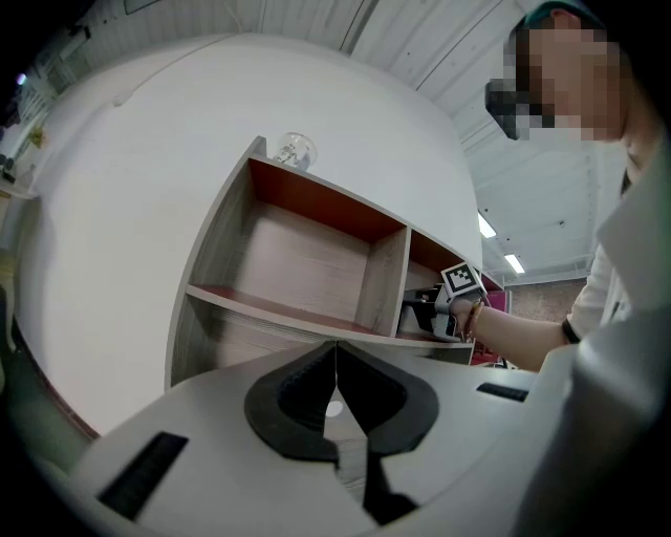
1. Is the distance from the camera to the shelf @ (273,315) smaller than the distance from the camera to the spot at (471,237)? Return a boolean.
True
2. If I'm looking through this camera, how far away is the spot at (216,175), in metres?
Somewhere near 0.28 metres.
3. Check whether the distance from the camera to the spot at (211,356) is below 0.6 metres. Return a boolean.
True
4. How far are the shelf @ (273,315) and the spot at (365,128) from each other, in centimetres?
65 centimetres or so.
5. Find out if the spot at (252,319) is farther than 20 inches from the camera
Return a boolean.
False
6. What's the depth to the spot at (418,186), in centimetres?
The spot at (418,186) sits about 50 centimetres away.
